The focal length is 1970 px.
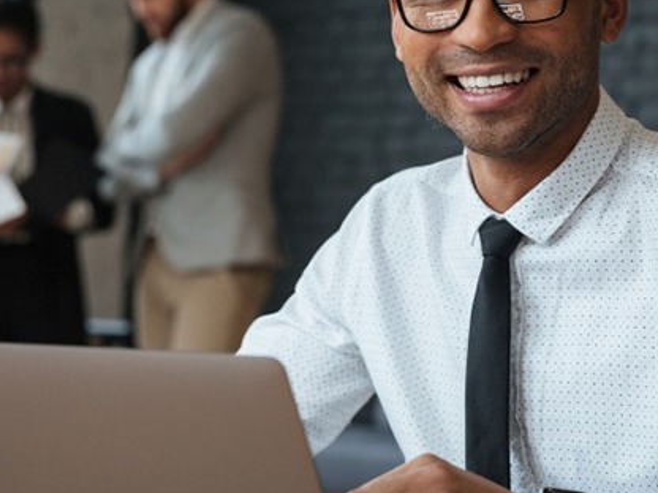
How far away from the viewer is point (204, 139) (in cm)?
477

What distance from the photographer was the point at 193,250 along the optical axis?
4902 mm

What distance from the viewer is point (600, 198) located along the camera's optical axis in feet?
5.45

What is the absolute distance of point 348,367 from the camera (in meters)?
1.82

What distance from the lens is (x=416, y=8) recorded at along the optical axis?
1.68 meters

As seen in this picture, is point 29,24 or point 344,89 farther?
point 344,89

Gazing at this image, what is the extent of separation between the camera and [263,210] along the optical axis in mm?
4910

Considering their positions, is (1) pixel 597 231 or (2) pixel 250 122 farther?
(2) pixel 250 122

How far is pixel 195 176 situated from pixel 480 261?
10.6ft

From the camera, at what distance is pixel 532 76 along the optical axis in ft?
5.42

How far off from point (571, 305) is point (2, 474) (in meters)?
0.58

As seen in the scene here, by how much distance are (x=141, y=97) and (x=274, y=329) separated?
10.6 feet

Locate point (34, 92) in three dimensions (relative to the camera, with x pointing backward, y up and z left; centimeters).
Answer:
(-480, 38, 72)

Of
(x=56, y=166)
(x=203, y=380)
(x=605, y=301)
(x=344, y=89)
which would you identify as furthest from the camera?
(x=344, y=89)

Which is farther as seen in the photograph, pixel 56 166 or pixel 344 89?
pixel 344 89

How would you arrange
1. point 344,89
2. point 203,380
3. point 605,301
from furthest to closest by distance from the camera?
point 344,89, point 605,301, point 203,380

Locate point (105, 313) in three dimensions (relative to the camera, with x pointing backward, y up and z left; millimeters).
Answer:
(-6832, -233, 775)

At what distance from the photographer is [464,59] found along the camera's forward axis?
65.1 inches

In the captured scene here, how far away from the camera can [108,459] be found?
45.8 inches

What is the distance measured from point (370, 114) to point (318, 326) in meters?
4.64

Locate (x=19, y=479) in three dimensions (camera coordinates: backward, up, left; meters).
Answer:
(-1.23, -0.14, 0.19)

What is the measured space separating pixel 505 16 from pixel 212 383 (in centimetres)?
66

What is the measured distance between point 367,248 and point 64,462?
64cm
